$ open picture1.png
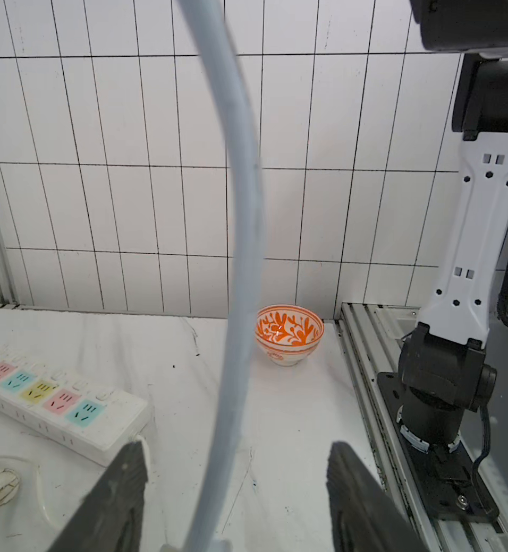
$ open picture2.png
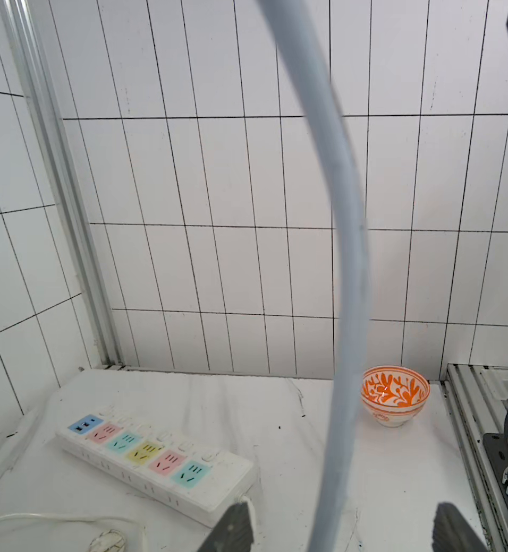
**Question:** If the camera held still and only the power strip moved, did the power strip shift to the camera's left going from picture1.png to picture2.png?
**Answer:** no

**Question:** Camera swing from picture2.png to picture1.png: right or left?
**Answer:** right

